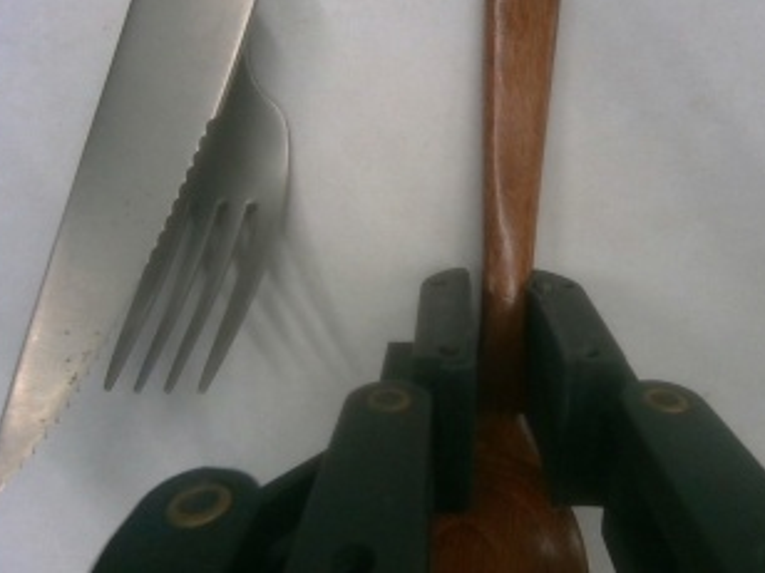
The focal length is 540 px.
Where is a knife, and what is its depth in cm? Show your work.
Pixel: (180, 45)
Edges: (62, 217), (152, 247)
Apparent size = √((152 - 62)² + (247 - 217)²) = 95 px
True size ≈ 1.6 cm
Depth = focal length · true size / apparent size = 540 · 1.6 / 95 = 9.1 cm
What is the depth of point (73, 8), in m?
0.11
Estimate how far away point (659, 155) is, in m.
0.11
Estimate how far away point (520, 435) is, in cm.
8.8
